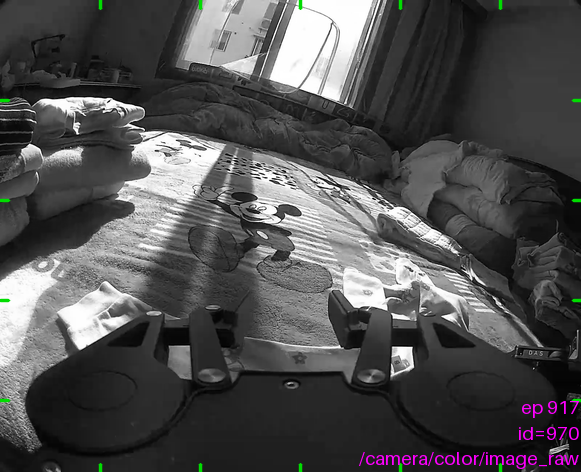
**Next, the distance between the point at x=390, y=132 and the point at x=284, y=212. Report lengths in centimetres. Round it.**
157

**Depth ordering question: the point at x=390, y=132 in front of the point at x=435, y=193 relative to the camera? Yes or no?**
no

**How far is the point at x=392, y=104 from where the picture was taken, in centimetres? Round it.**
170

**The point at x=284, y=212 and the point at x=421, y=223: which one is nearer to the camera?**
point at x=284, y=212

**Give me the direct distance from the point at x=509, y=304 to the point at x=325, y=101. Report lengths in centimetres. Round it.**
161

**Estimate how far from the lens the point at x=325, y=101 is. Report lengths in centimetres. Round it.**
167

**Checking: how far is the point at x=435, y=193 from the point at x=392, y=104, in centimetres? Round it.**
99

